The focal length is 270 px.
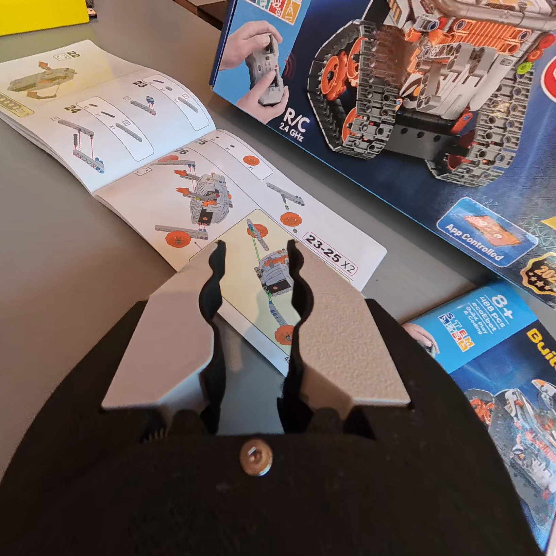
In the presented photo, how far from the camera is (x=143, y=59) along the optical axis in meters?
0.273

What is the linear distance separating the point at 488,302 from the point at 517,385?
5.6 centimetres

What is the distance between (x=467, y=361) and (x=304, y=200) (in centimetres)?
15.8

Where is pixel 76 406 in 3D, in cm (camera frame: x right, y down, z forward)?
(-4.6, 2.9, 6.1)

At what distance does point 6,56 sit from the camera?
9.03 inches

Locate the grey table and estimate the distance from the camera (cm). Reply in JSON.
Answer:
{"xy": [22, 240], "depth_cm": 15.8}

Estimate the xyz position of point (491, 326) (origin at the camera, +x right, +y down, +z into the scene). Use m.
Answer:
(0.146, 0.033, 0.201)

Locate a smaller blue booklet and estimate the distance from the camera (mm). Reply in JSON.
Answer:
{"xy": [507, 381], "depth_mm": 187}

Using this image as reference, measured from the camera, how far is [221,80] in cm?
22.7

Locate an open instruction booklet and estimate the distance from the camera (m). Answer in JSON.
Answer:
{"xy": [132, 159], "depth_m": 0.196}

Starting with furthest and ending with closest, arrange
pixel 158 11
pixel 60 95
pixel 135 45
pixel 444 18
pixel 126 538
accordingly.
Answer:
pixel 158 11 → pixel 135 45 → pixel 60 95 → pixel 444 18 → pixel 126 538

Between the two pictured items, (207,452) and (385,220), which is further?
(385,220)

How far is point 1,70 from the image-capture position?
0.714 ft

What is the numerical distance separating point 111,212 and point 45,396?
11.6 cm

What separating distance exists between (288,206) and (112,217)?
5.08 inches

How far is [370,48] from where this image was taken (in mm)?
177

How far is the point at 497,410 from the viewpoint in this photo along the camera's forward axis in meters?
0.176

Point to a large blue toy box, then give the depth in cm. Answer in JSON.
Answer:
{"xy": [411, 98], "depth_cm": 17.9}

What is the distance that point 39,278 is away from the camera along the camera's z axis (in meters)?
0.150

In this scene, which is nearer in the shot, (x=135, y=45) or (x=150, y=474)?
(x=150, y=474)

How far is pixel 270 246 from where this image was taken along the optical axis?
0.642 ft
